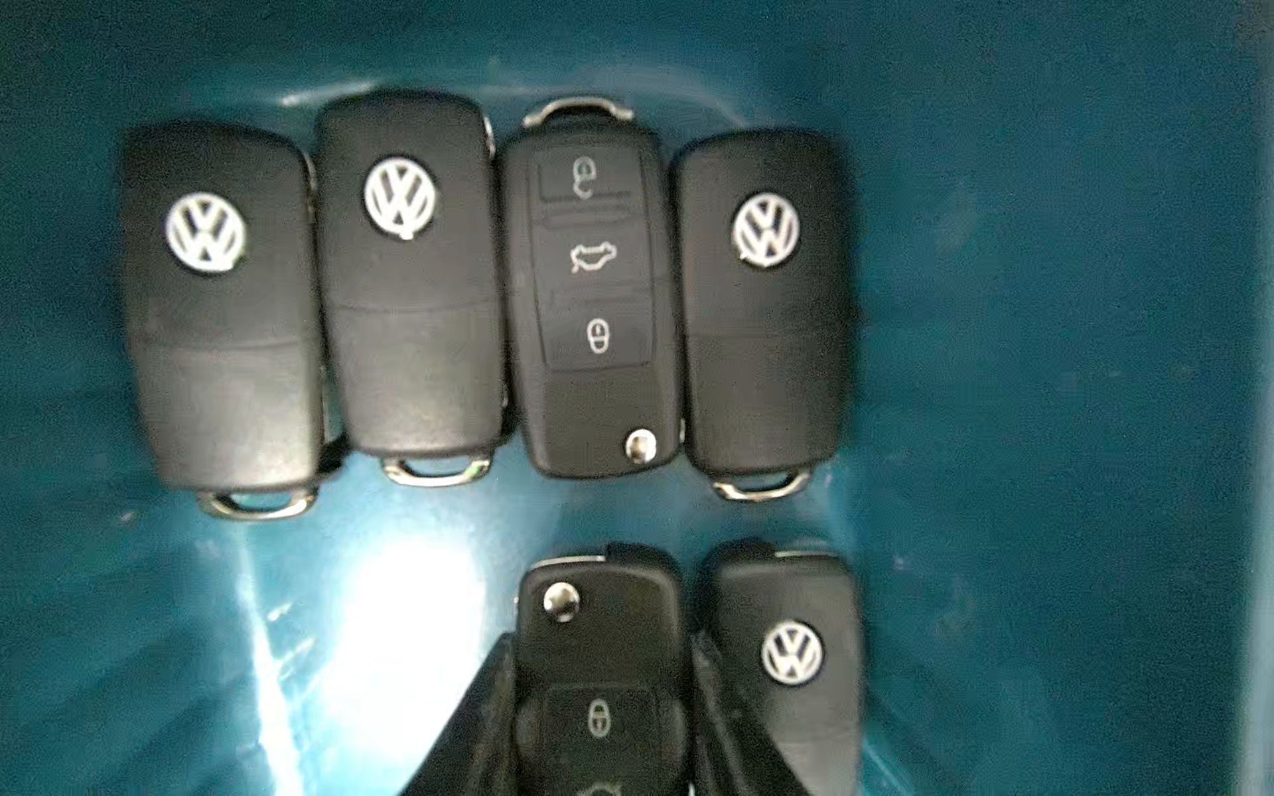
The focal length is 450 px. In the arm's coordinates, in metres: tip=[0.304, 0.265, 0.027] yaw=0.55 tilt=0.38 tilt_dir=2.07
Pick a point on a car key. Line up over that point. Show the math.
Car key: at (598, 621)
Where the gripper would land: (622, 654)
Offset right in the image ~ -0.004 m
Offset up in the image ~ 0.016 m
Image right, in the arm's axes = (cos(yaw), sin(yaw)) = (cos(0.55), sin(0.55)) = (0.853, 0.523)
Image up, in the arm's axes = (-sin(yaw), cos(yaw)) = (-0.523, 0.853)
Move = offset right * image right + offset up * image up = -0.004 * (0.853, 0.523) + 0.016 * (-0.523, 0.853) = (-0.012, 0.012) m
Goal = tip + move = (0.304, 0.265) + (-0.012, 0.012) = (0.292, 0.277) m
Length of the move = sqrt((-0.012)**2 + 0.012**2) = 0.017 m
Lined up already (within 0.02 m)? 0.017 < 0.02, so yes
